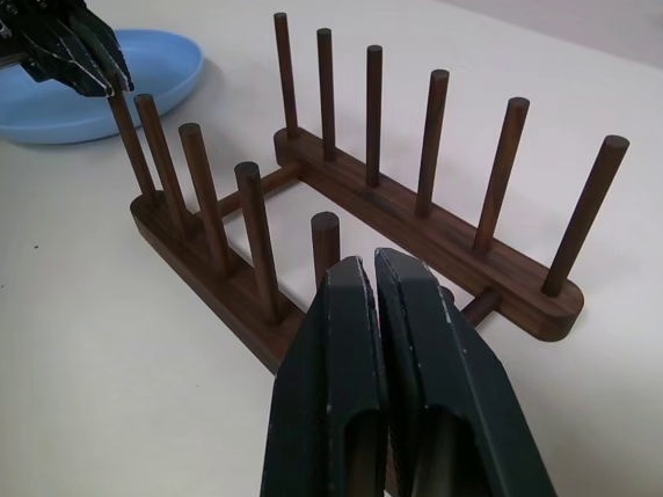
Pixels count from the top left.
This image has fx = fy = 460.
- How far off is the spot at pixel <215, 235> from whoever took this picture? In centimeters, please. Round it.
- Around 20 cm
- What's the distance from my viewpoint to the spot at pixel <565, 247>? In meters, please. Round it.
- Around 0.19 m
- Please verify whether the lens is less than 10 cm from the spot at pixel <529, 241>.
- No
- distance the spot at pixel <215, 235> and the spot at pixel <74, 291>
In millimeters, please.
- Around 96 mm
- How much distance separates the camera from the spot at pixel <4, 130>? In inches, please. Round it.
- Around 12 in
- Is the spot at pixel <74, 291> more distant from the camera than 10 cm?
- Yes
